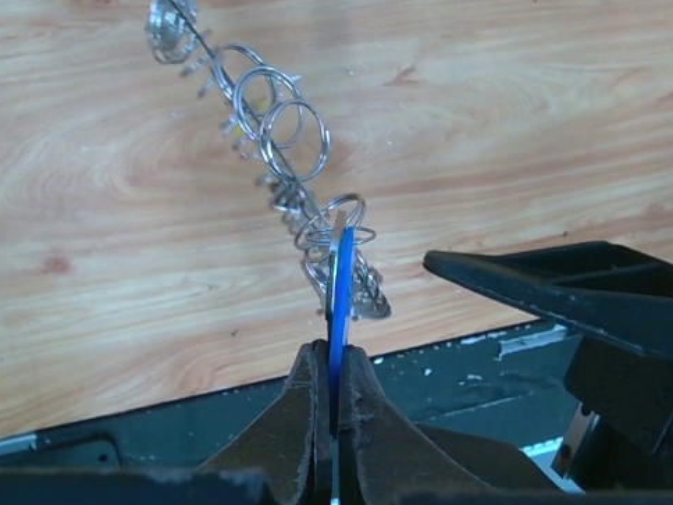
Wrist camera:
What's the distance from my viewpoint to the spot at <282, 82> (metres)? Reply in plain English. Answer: In this image, the depth of the spot at <282, 82> is roughly 0.398 m.
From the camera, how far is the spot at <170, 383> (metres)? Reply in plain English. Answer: Seen from the camera, the spot at <170, 383> lies at a depth of 0.435 m.
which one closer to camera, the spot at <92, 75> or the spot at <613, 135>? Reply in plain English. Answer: Of the spot at <613, 135> and the spot at <92, 75>, the one nearer the lens is the spot at <92, 75>.
